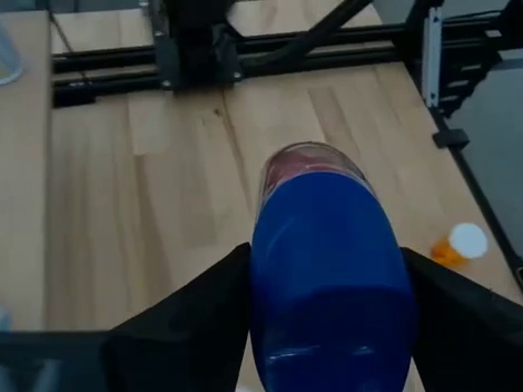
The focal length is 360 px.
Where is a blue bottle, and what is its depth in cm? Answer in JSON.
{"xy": [334, 307], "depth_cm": 7.8}
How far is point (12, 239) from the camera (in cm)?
28.9
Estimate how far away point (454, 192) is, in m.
0.550
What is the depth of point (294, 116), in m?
0.571
